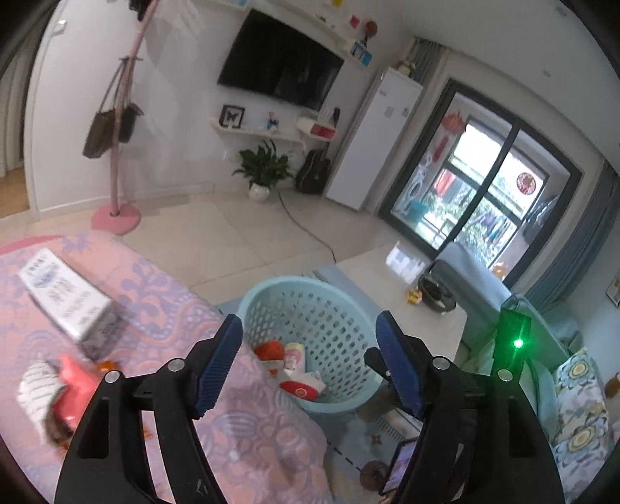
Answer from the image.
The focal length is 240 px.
Depth of the point at column 399, row 82 minus depth of the point at column 213, row 232? Give it in meters. Just the number.
Answer: 0.36
Nearer to camera: the point at column 334, row 174, or the point at column 169, row 223?
Answer: point at column 169, row 223
What depth does the camera see the point at column 278, row 405 at? Give it in meters. Just the number.
Answer: 0.19
Of the point at column 210, row 190 and the point at column 177, row 131, which one is farther from the camera?
Answer: point at column 210, row 190
